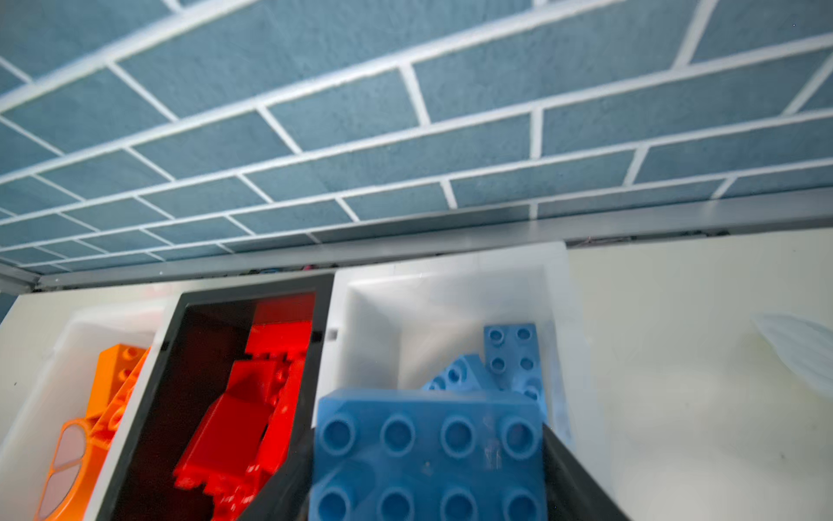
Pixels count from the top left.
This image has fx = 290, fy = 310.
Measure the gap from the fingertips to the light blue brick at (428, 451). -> 1.1 inches.
